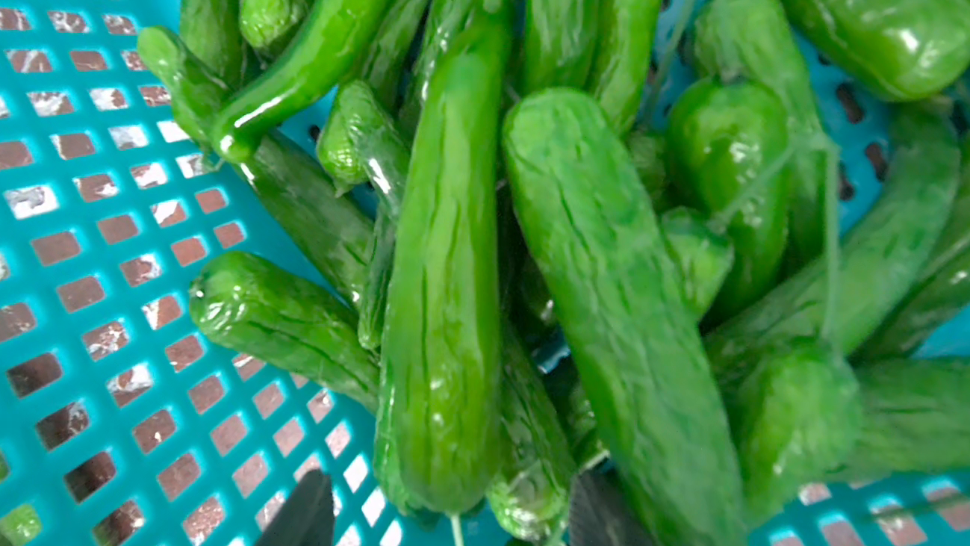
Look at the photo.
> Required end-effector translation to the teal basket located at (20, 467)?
Left 8.0 centimetres, up 0.7 centimetres, back 0.0 centimetres
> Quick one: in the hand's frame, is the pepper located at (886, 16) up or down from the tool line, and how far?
Up 7.5 centimetres
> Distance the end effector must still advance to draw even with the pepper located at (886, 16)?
4.3 centimetres
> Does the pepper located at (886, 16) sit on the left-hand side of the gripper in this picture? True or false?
False
